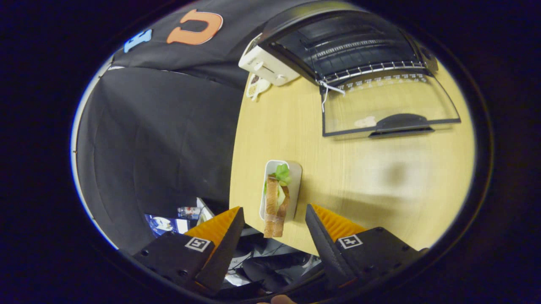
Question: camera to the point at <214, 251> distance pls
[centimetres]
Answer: 6.1 cm

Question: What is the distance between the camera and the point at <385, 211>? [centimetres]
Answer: 15.5 cm

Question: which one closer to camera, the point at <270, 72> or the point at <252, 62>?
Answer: The point at <252, 62>

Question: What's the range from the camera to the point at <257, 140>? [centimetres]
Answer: 42.9 cm

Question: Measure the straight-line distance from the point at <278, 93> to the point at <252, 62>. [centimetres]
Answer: 14.8 cm

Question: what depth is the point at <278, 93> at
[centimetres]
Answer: 38.5 cm

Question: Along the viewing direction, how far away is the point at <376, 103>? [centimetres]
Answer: 17.9 cm

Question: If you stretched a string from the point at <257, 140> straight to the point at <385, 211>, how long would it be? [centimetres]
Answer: 39.7 cm

